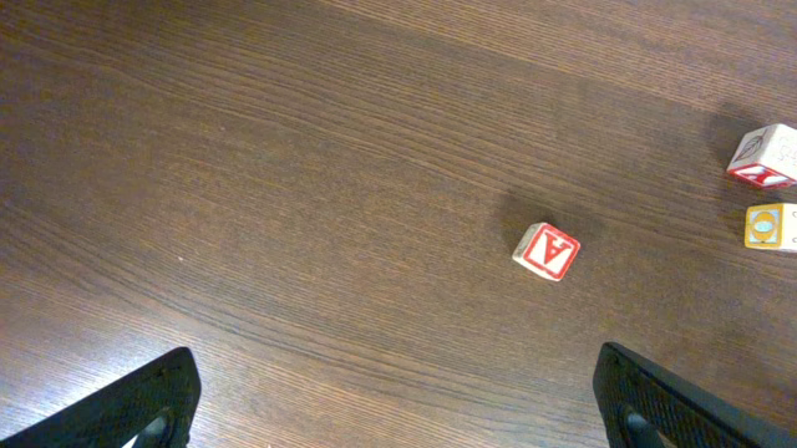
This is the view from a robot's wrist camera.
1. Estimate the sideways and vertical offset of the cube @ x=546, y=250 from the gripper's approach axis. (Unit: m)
Right: 0.099 meters, down: 0.062 meters.
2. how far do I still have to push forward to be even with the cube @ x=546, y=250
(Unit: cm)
16.5 centimeters.
